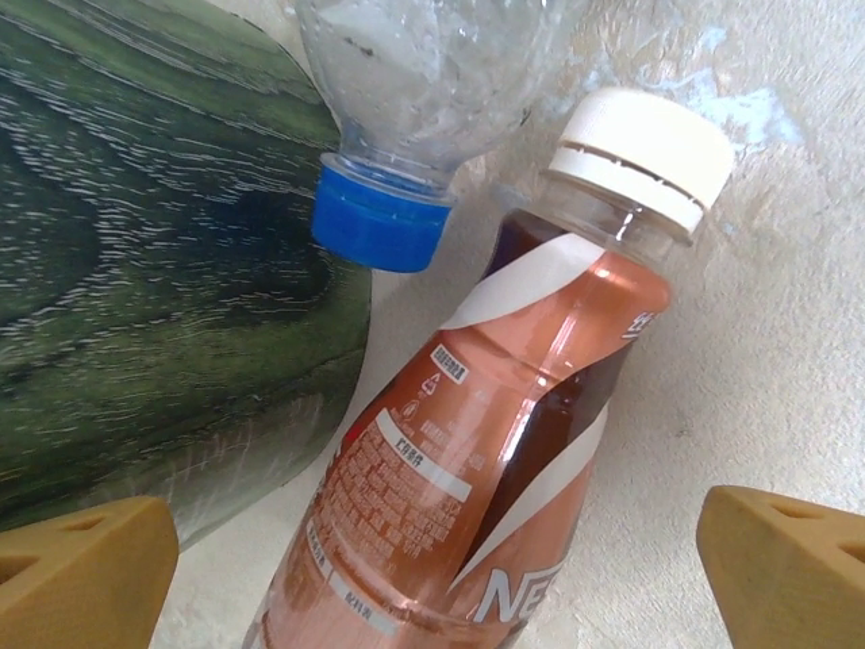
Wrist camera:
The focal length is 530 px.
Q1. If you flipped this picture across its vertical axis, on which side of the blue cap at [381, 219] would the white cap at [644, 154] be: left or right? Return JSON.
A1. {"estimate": "left"}

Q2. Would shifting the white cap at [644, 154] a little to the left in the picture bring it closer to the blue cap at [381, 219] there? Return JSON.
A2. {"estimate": "yes"}

